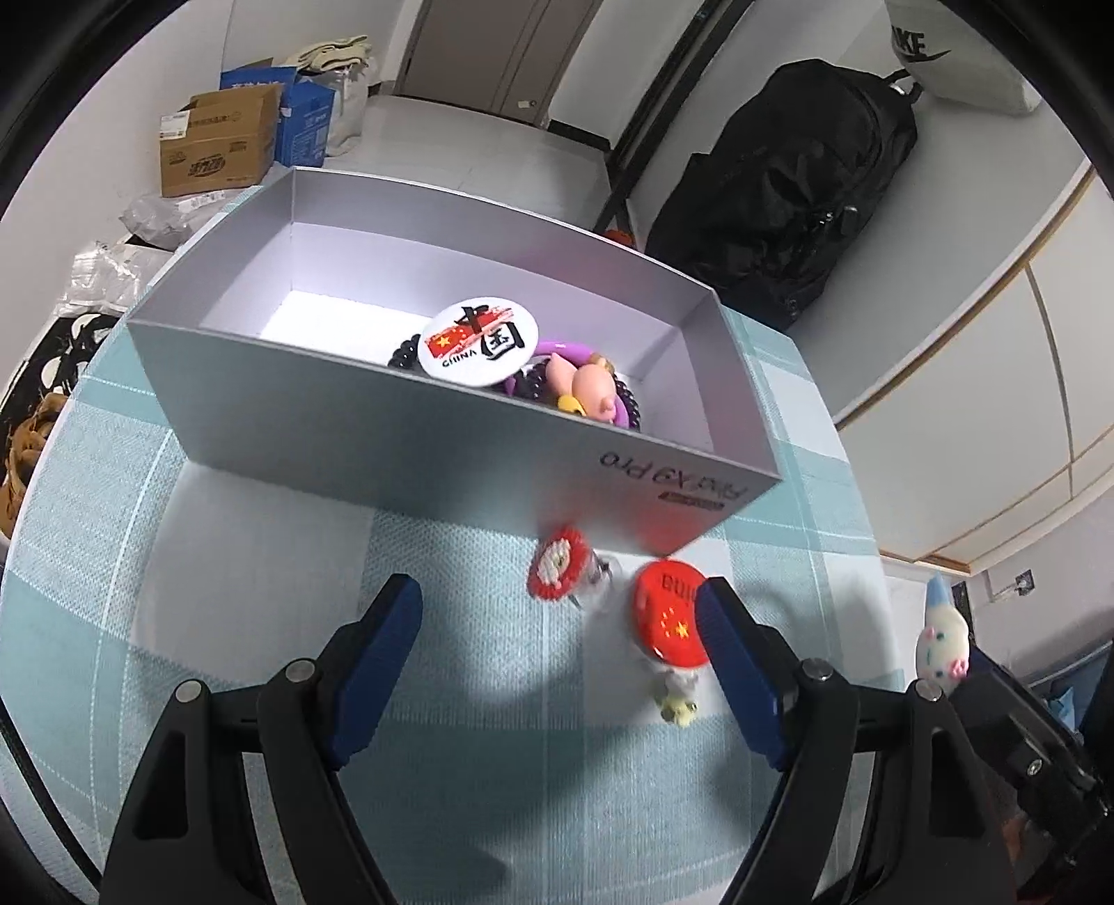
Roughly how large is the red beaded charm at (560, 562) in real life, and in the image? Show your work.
True size ≈ 2.4 cm
Edge pixels: (537, 599), (581, 532)
Apparent size = √((581 − 537)² + (599 − 532)²) = 80 px
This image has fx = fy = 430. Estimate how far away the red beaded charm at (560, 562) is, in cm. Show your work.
Depth = focal length × true size ÷ apparent size = 430 × 2.4 ÷ 80 = 12.9 cm
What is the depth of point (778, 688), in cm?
6.6
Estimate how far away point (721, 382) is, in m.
0.145
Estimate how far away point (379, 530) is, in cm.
12.3
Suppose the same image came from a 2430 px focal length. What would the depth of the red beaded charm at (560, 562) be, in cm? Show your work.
Depth = focal length × true size ÷ apparent size = 2430 × 2.4 ÷ 80 = 72.9 cm
